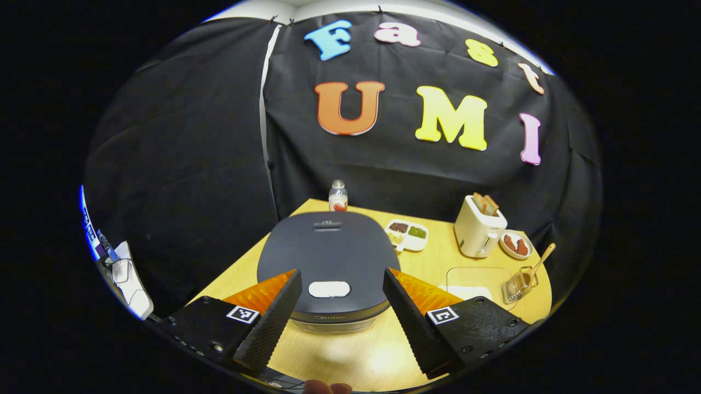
The vector from the divided dish located at (406, 234) to the white toaster located at (479, 232) has a length of 24 centimeters.
The vector from the spot at pixel (221, 131) to the spot at pixel (288, 93) has a length of 38 centimeters.
The vector from the small bottle located at (338, 196) to the dark grey rice cooker located at (328, 246) has a length of 30 centimeters.
The vector from the spot at pixel (328, 248) to the spot at pixel (252, 284) has a length of 27 centimeters.
The vector from the spot at pixel (243, 109) to the spot at pixel (470, 174) has a length of 109 centimeters.
Checking the white toaster located at (479, 232) against the dark grey rice cooker located at (328, 246), the one with less depth is the dark grey rice cooker.
